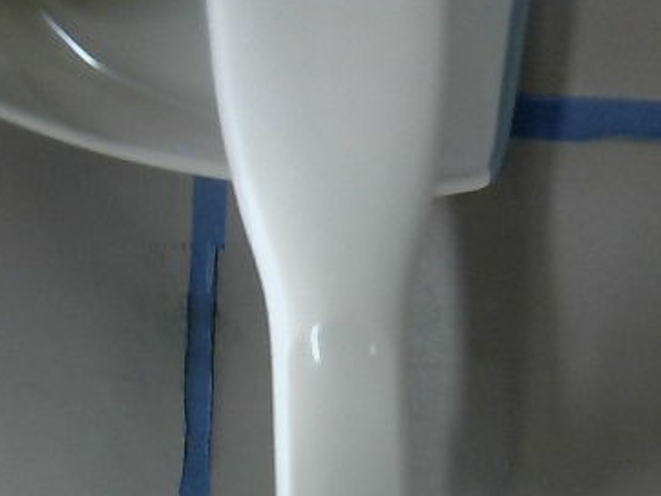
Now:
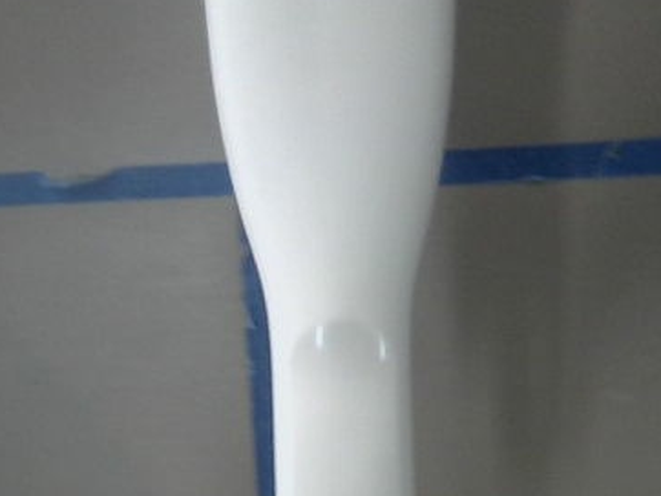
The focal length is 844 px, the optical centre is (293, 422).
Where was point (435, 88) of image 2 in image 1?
moved
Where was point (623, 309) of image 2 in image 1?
out of view
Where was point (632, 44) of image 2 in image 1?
out of view
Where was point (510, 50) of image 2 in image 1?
out of view
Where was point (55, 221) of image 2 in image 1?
out of view
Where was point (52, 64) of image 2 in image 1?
out of view
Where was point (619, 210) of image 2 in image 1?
out of view
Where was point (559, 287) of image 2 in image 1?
out of view
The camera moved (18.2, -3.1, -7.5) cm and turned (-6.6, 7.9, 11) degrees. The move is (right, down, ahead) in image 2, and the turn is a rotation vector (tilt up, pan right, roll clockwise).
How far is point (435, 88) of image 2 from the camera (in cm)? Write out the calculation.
Match in image 1: it moved, so can't triangulate
Depth by eye: about 14.0 cm
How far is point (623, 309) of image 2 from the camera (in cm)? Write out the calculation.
Match in image 1: out of view, so can't triangulate
Depth by eye: about 24.9 cm
